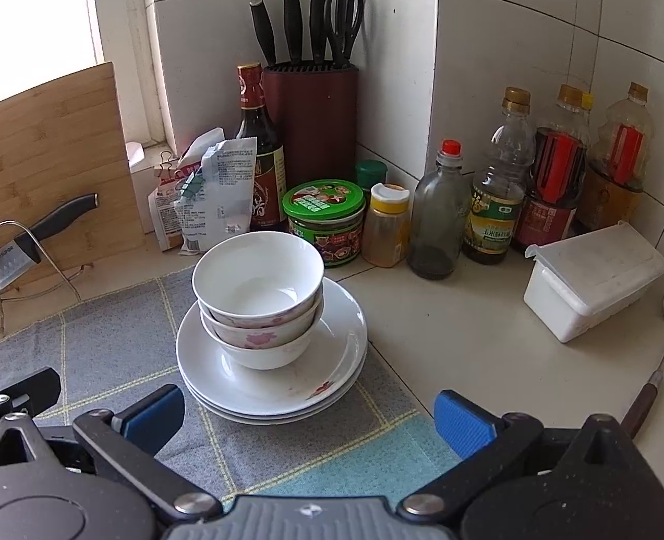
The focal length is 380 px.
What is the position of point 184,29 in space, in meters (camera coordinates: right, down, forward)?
(-0.194, -0.335, 0.432)

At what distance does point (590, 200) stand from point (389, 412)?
1.639 feet

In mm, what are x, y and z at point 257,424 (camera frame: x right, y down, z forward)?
(-60, 125, 293)

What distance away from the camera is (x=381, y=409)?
339 mm

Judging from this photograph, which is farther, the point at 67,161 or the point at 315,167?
the point at 315,167

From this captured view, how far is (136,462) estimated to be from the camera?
0.06 m

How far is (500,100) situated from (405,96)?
12.0 centimetres

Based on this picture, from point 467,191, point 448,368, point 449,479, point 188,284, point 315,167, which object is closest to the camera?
point 449,479

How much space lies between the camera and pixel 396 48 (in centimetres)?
41.4

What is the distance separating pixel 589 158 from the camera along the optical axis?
1.729ft

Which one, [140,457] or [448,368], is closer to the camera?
[140,457]

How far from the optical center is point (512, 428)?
82 millimetres

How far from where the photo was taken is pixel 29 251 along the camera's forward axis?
1.257 ft

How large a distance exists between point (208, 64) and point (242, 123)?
0.12m

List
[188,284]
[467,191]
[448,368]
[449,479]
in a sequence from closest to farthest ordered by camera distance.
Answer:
1. [449,479]
2. [448,368]
3. [467,191]
4. [188,284]

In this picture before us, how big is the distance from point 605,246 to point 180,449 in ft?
1.81

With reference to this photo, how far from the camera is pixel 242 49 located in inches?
19.11

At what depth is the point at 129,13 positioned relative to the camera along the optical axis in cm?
44.4

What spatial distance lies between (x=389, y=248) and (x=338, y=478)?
0.949ft

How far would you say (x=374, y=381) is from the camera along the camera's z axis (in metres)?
0.36

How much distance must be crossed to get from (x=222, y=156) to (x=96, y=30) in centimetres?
32.5

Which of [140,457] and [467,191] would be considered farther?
[467,191]

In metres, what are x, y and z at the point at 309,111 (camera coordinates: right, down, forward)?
(-0.028, -0.211, 0.487)
